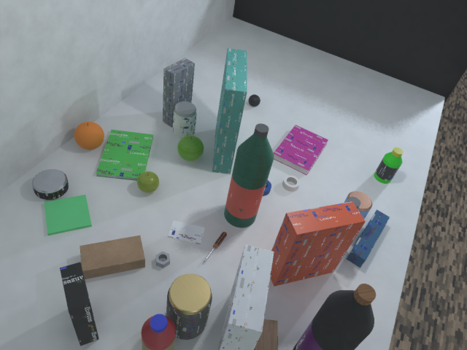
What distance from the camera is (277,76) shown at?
1.611 m

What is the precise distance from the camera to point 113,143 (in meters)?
1.207

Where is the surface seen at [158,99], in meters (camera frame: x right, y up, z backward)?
(-0.259, 0.262, -1.402)

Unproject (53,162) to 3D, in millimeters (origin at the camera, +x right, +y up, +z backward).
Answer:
(-506, 34, -1136)

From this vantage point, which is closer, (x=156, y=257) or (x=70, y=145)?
(x=156, y=257)

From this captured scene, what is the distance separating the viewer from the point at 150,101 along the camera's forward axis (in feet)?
4.551

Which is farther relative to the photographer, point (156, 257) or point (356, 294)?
point (156, 257)

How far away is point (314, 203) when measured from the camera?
117.5 cm

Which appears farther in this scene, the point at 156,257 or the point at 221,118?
the point at 221,118

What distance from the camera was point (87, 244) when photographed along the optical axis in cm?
93.5

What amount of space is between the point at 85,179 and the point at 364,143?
0.916 metres

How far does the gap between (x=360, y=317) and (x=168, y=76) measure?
33.25 inches

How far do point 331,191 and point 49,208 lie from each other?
78.8 cm

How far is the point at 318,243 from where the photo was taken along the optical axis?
2.865ft

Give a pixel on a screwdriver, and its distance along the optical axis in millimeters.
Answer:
(217,243), 1015 millimeters

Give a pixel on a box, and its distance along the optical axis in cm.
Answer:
(112,257), 92.2 cm

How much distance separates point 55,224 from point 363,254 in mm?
771

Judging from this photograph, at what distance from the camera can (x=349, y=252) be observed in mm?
1072

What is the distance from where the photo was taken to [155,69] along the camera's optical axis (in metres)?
1.482
